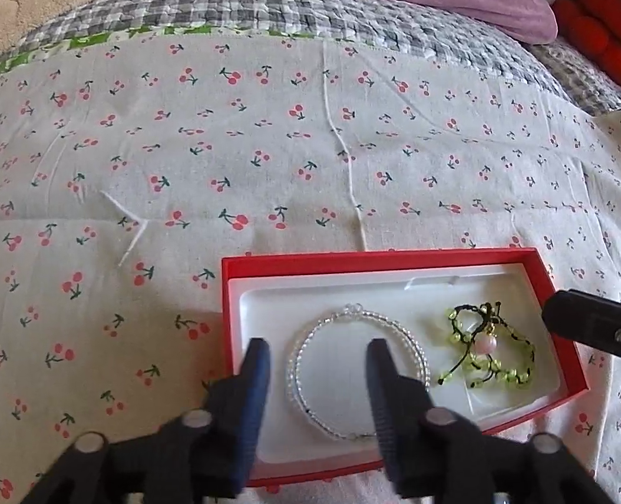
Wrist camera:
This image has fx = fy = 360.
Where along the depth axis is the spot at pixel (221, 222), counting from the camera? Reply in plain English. The camera is separated from the spot at pixel (221, 222) by 0.217 m.
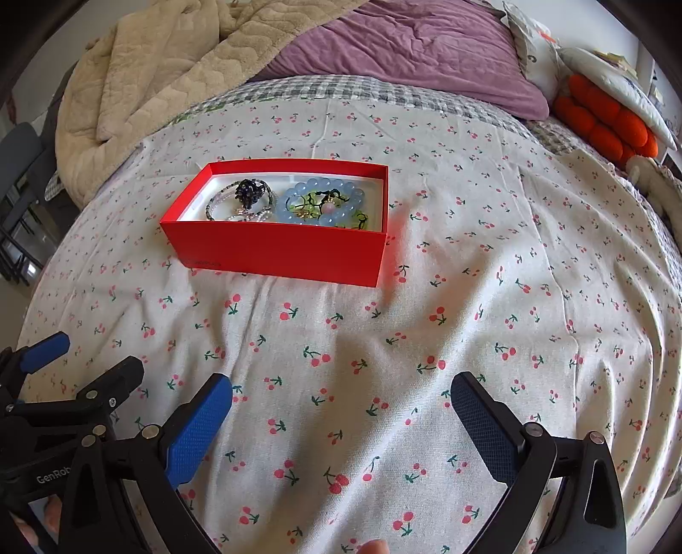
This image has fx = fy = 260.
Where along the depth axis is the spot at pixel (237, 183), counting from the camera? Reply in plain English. The camera is separated from the spot at pixel (237, 183) by 0.213 m.
